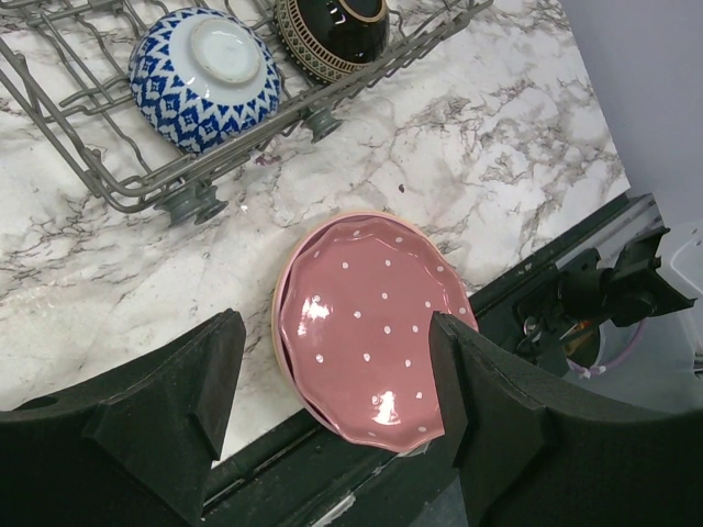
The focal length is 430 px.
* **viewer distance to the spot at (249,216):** 366mm
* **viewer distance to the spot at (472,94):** 534mm
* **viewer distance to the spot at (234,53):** 306mm
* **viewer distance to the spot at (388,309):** 387mm
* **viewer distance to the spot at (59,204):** 297mm
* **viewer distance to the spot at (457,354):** 115mm
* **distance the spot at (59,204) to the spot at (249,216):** 135mm
